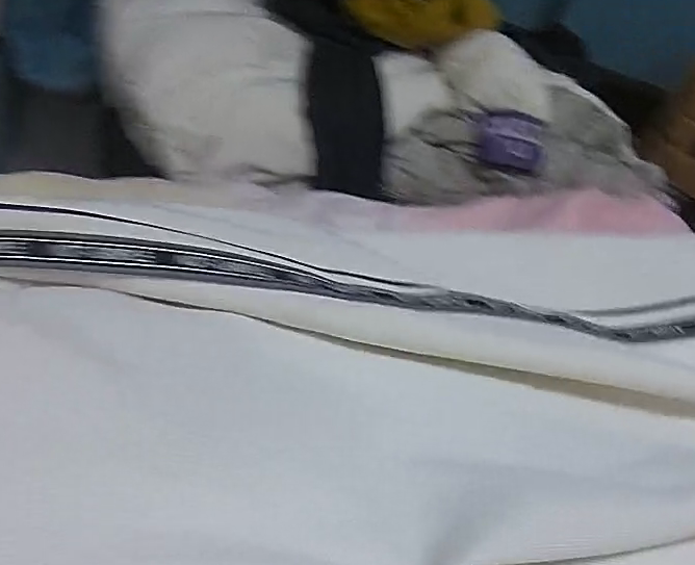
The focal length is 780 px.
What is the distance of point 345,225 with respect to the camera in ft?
1.532

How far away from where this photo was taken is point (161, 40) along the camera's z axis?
0.916 metres

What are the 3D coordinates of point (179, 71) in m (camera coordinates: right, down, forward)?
(-0.199, -0.258, 0.889)

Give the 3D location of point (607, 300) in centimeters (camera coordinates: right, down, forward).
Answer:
(16.4, 0.8, 46.9)

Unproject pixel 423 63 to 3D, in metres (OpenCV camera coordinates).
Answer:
(0.103, -0.305, 1.036)

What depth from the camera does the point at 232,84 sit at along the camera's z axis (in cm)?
90.0

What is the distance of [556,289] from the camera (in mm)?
465

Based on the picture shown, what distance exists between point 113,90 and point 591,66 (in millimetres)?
765

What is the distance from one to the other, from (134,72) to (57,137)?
43.9 centimetres

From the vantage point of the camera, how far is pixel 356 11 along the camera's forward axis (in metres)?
1.051

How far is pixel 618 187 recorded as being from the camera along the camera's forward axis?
3.677 feet

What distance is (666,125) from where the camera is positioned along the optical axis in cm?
162.5

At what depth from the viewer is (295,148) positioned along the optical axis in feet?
2.965

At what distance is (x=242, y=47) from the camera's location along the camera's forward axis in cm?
95.5

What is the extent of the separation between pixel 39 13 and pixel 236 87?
23.02 inches
